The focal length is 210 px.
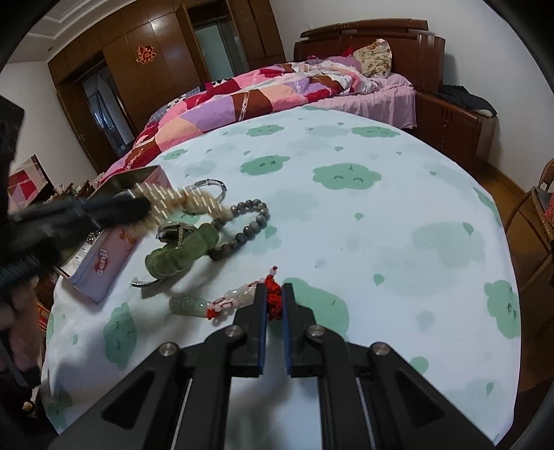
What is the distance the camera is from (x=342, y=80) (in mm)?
927

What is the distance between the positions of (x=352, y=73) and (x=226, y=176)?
123.9cm

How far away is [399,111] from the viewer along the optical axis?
3.207 feet

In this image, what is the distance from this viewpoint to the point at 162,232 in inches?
7.10

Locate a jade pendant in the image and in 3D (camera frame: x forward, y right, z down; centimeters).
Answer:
(187, 305), at (14.4, -6.2, 5.2)

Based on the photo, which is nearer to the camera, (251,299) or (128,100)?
(251,299)

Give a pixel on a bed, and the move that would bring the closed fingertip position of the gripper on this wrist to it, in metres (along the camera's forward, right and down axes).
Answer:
(277, 87), offset (0.790, 0.036, -0.825)

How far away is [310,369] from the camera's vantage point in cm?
6.5

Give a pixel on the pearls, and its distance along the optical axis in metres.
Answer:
(194, 203), 0.146 metres

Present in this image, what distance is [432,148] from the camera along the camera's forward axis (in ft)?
0.650

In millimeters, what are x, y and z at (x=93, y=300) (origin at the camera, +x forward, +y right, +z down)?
(170, -201, 73)

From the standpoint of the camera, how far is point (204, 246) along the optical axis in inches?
6.05

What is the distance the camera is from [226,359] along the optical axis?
6.5cm

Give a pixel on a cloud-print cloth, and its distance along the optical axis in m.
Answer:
(346, 208), 0.173 m

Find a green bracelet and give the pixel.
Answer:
(180, 251)

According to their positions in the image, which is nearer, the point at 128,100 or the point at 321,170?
the point at 321,170

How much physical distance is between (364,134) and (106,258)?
35.8cm

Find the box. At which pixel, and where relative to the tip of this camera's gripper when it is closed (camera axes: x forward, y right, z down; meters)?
[114, 256], offset (0.063, -0.178, -0.013)

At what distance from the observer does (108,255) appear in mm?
184

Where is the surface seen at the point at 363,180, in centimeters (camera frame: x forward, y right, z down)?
(19.0, 9.1, -5.5)

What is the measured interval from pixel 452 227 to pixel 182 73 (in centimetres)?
348.8

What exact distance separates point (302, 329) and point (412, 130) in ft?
5.374

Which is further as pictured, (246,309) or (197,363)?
(246,309)
